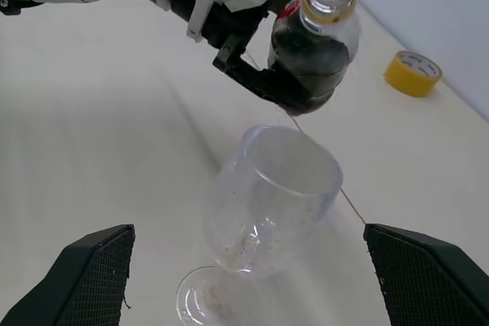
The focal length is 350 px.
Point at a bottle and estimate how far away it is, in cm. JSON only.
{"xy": [315, 35], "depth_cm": 23.7}
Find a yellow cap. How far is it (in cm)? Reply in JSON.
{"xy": [413, 73], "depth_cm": 59.4}
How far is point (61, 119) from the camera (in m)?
0.400
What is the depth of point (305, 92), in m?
0.274
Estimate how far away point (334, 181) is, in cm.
19.8
